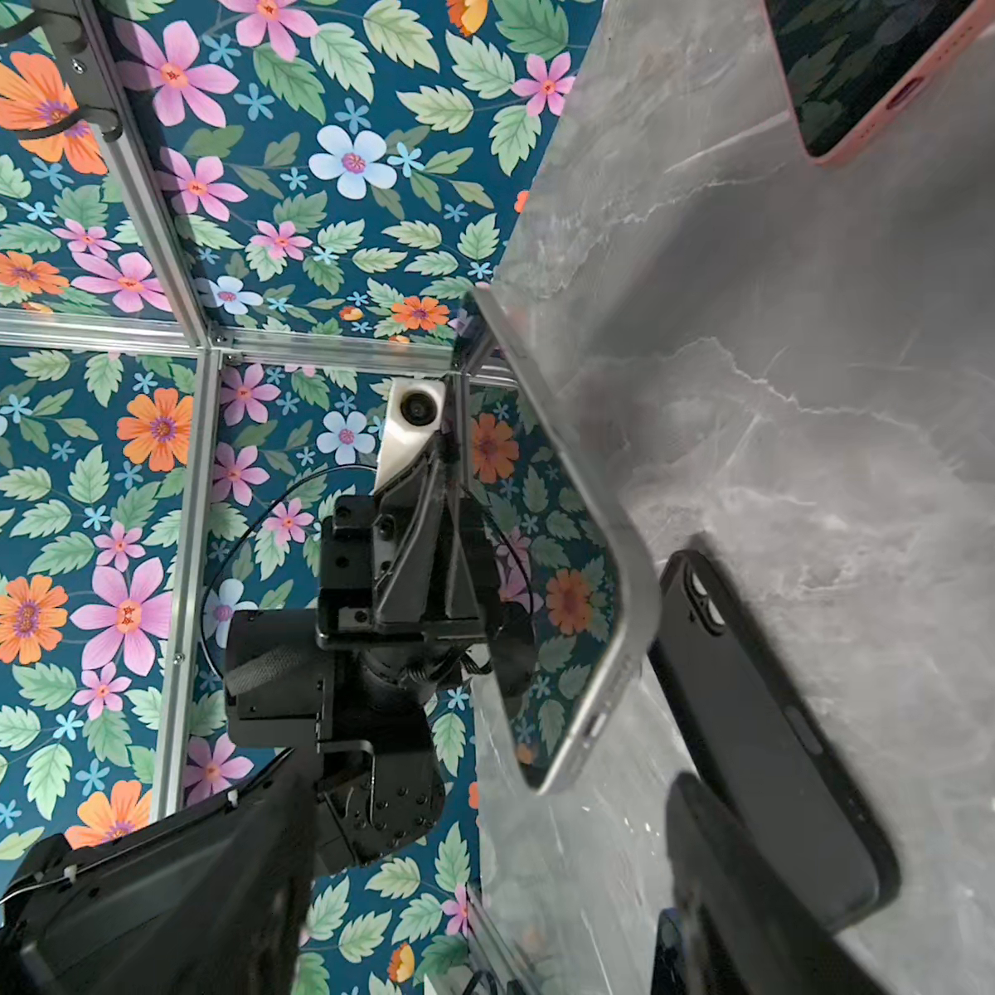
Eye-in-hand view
The axial distance from the jaws to the pink phone case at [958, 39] is 144 millimeters.
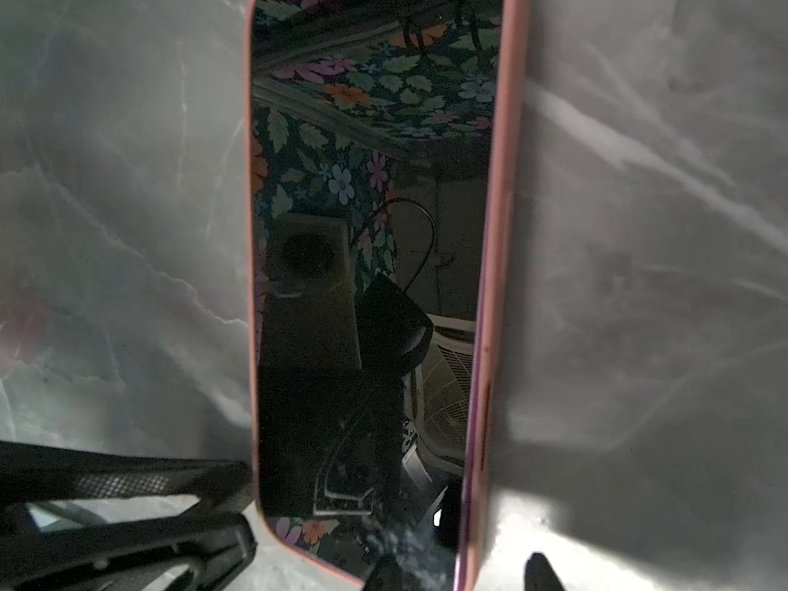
The axial distance from the jaws to the pink phone case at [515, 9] is 46 millimeters.
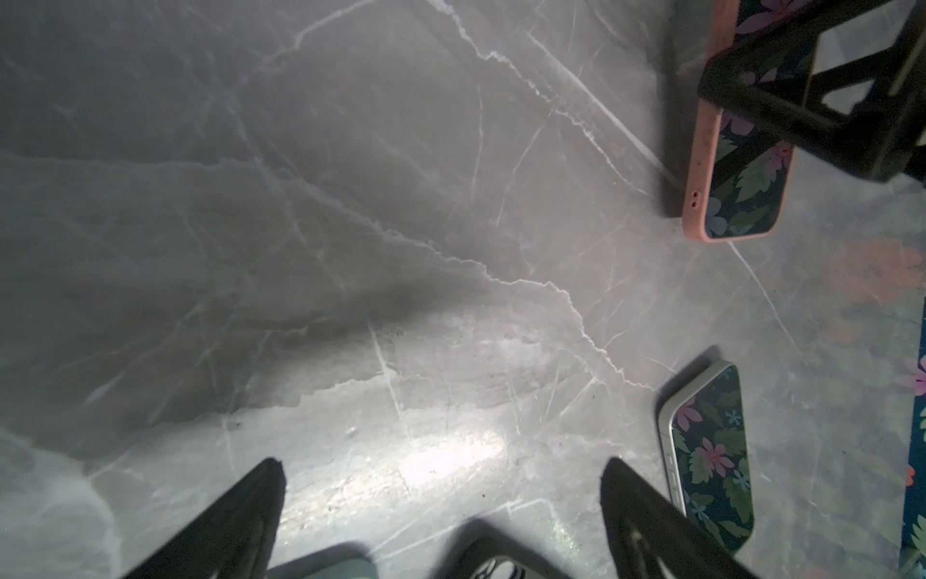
The axial distance from the jaws to the phone at [702, 425] is 85 millimeters.
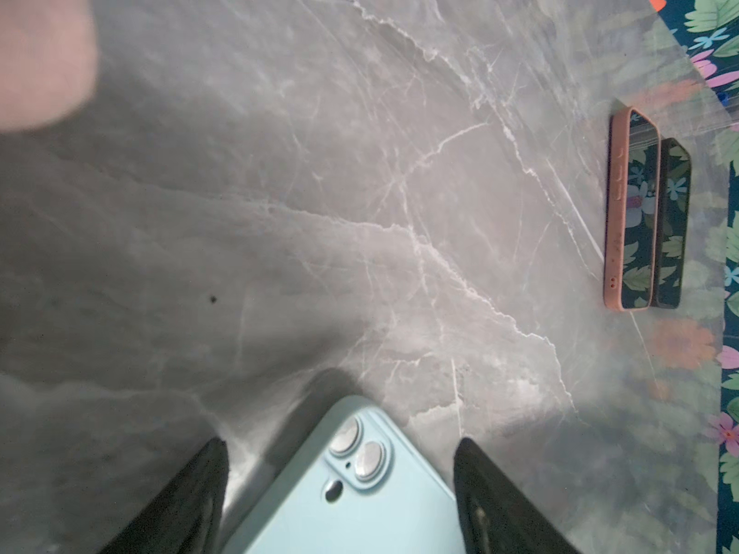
The axial distance from the jaws to the phone case at [393, 512] is 17 millimeters.
